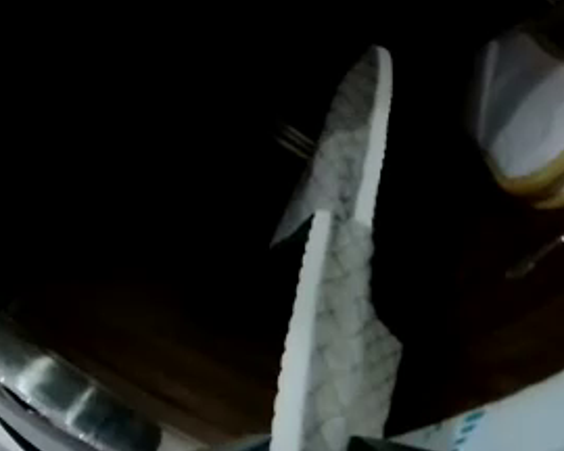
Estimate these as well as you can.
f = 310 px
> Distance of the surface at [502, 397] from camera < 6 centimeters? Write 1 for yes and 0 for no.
0
